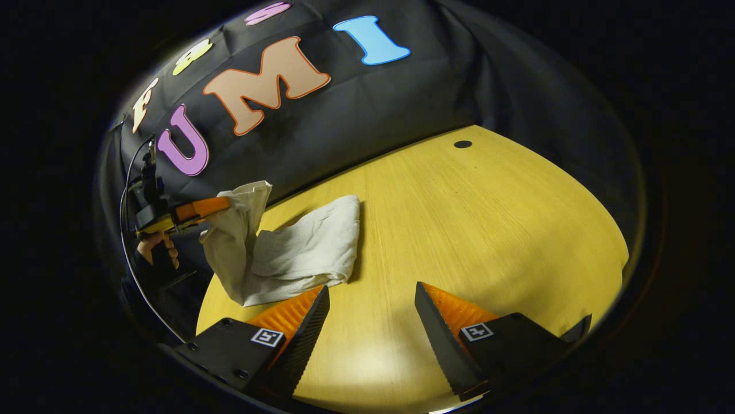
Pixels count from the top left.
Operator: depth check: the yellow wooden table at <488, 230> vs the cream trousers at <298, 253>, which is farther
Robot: the cream trousers
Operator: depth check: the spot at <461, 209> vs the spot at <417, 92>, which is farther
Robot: the spot at <417, 92>
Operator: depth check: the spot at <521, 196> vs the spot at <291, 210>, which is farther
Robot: the spot at <291, 210>
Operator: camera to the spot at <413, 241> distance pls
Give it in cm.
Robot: 29.6 cm
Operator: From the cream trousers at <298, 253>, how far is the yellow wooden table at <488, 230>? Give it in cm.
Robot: 35.4 cm
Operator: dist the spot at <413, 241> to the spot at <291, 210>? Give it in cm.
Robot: 45.9 cm
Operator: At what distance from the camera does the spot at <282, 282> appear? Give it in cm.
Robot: 32.3 cm
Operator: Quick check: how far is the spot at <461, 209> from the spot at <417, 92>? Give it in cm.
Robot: 44.2 cm
